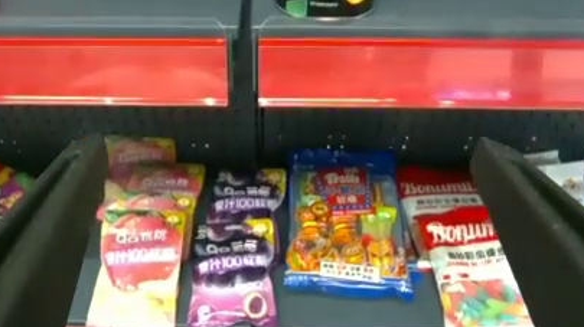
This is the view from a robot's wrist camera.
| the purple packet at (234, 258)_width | 97 millimetres |
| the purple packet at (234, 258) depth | 625 millimetres |
